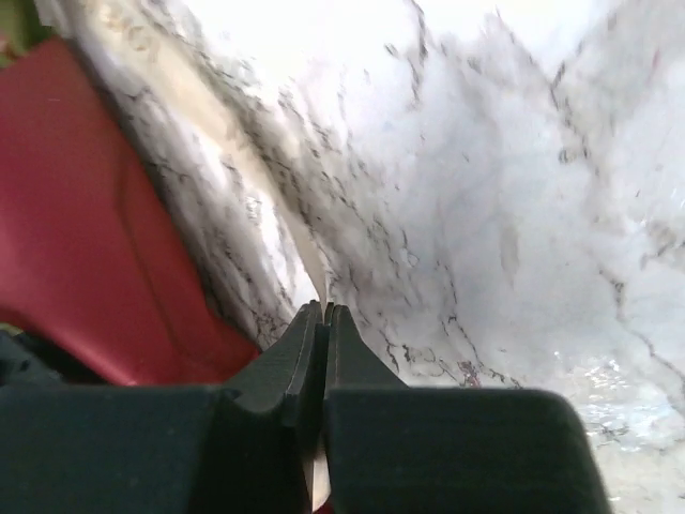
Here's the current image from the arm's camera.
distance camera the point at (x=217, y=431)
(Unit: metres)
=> 0.032 metres
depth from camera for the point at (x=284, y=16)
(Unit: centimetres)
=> 14.2 centimetres
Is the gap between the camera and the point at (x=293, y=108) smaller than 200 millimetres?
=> yes
